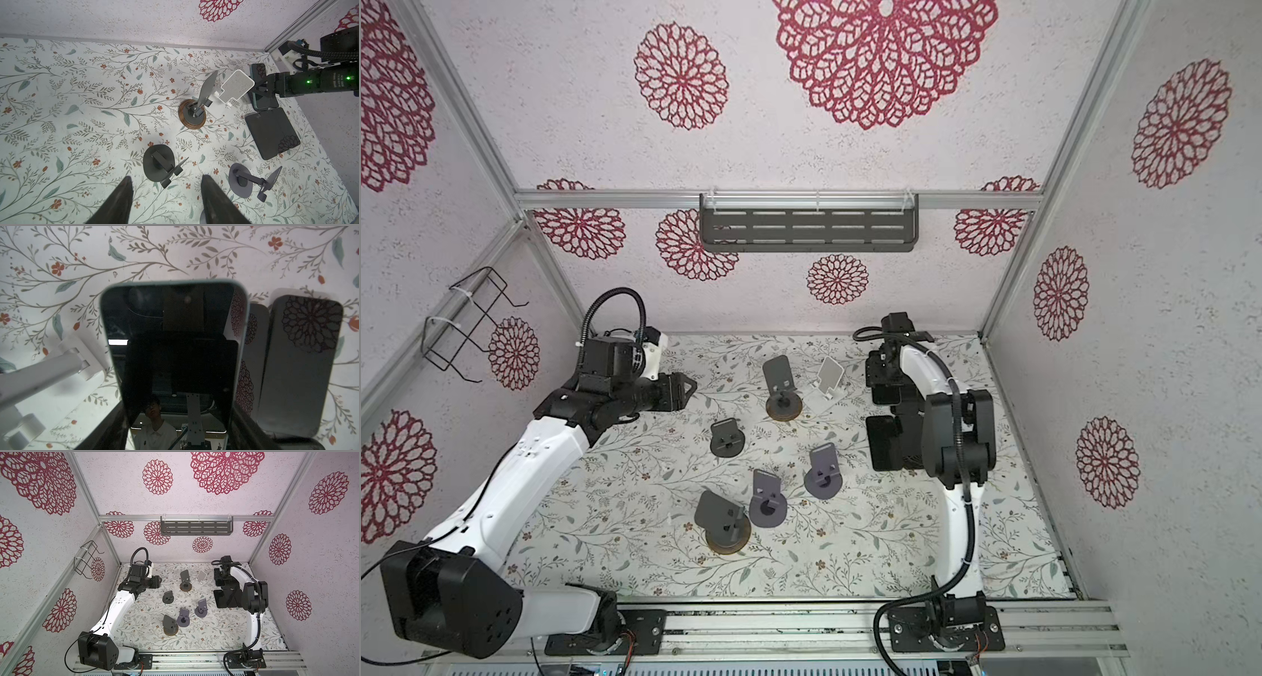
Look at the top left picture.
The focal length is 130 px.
The white phone stand at pixel (237, 85) is on the left or the right of the end effector?
Right
From the fingertips, how far forward (along the gripper axis) is the white phone stand at pixel (237, 85), in centimeters?
29.5 centimeters
